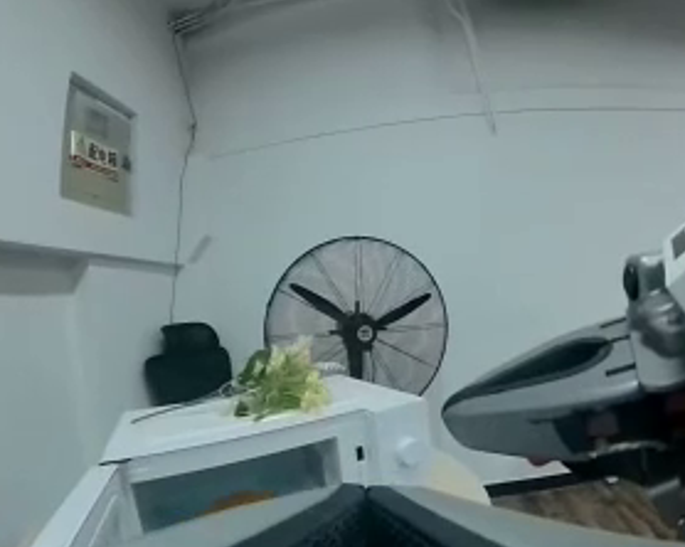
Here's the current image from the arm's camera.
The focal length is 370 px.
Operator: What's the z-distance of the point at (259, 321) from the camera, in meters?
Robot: ~2.05 m.
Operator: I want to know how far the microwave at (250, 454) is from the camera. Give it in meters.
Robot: ~0.44 m.
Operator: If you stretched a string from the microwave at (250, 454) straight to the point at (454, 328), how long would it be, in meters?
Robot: ~1.62 m.
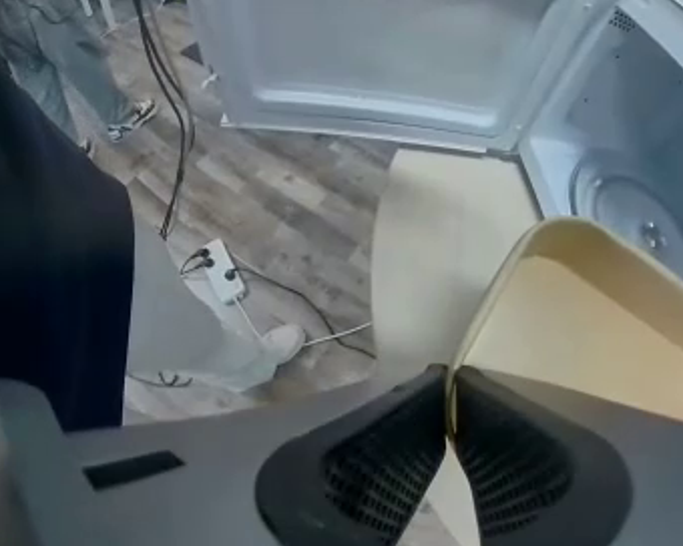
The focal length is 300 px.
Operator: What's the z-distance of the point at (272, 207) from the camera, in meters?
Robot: ~1.18 m.
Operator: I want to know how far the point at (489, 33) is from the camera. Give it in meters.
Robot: ~0.19 m.
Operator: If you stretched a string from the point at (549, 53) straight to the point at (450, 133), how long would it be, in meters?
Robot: ~0.14 m.
